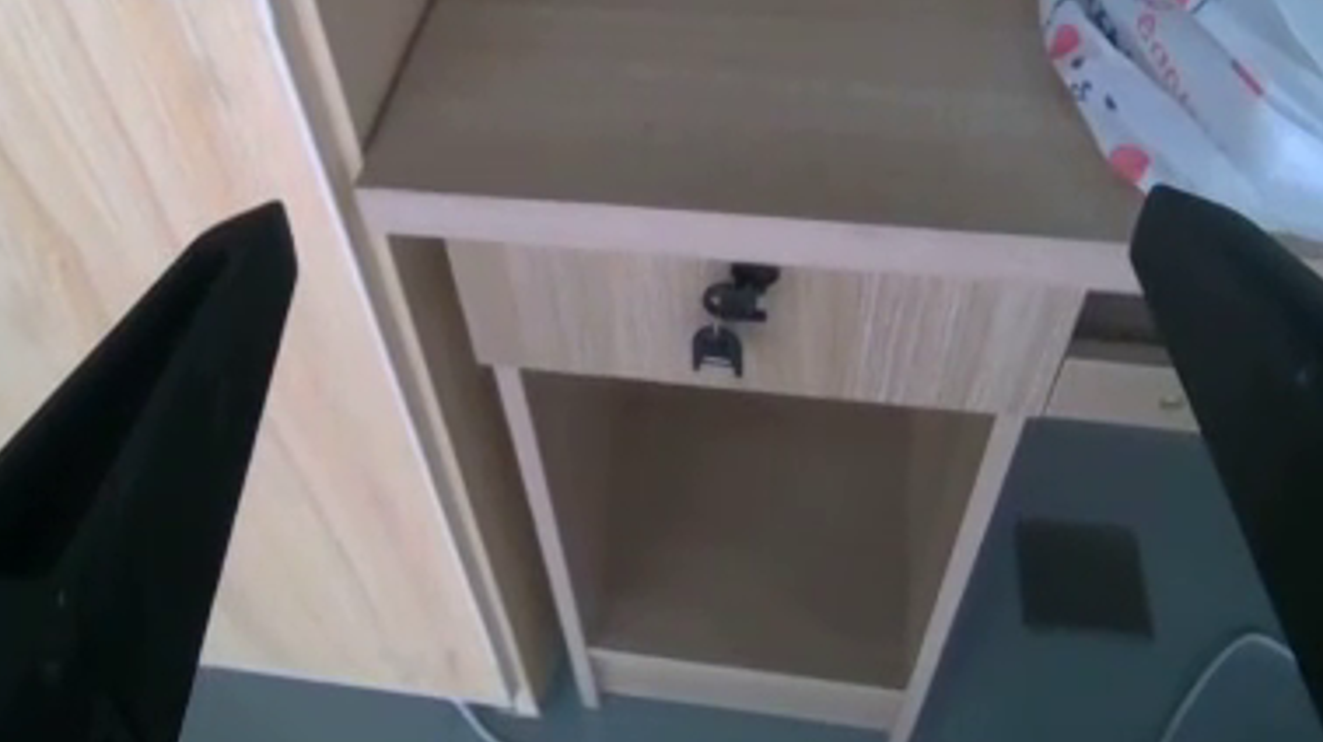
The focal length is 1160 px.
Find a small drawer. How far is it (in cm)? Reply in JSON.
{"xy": [869, 337], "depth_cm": 49.1}
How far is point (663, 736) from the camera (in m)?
0.925
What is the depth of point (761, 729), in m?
0.933
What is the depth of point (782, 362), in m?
0.512
